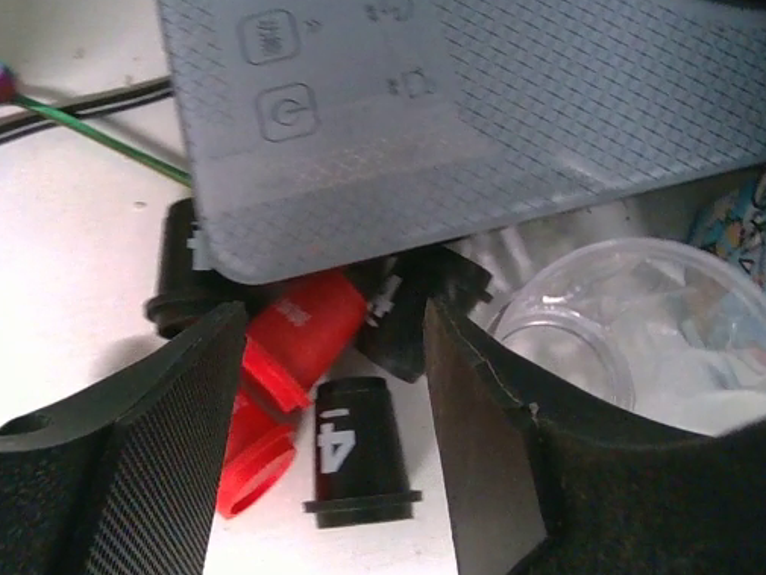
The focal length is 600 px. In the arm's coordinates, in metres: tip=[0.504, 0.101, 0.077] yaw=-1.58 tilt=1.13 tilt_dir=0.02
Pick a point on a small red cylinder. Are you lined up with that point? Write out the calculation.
Small red cylinder: pixel (298, 336)
Going straight down, the gripper lands at: (324, 336)
Gap right in the image ≈ -0.008 m
Gap up in the image ≈ 0.000 m
Image right, in the arm's axes = (cos(yaw), sin(yaw)) = (cos(-1.58), sin(-1.58)) = (-0.009, -1.000)
Image up, in the arm's axes = (-sin(yaw), cos(yaw)) = (1.000, -0.009)
Move = gap right × image right + gap up × image up = -0.008 × (-0.009, -1.000) + 0.000 × (1.000, -0.009) = (0.000, 0.008) m
New position = tip + move = (0.504, 0.101) + (0.000, 0.008) = (0.504, 0.109) m
Length of the move = √(0.000² + 0.008²) = 0.008 m
Lined up (within 0.02 m)? 0.008 < 0.02, so yes
